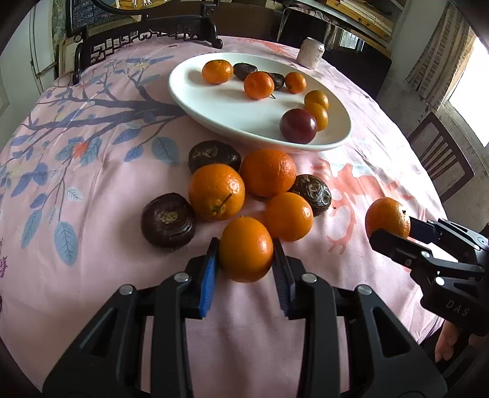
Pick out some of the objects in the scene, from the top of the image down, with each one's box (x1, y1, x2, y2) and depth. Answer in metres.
drink can: [296, 37, 325, 69], 0.371 m
white oval plate: [169, 53, 351, 153], 0.211 m
dark brown dried fruit: [233, 63, 258, 81], 0.249 m
dark brown dried fruit: [267, 72, 285, 90], 0.252 m
dark brown dried fruit: [188, 140, 241, 174], 0.154 m
dark brown dried fruit: [289, 174, 332, 217], 0.152 m
dark brown dried fruit: [141, 193, 196, 249], 0.116 m

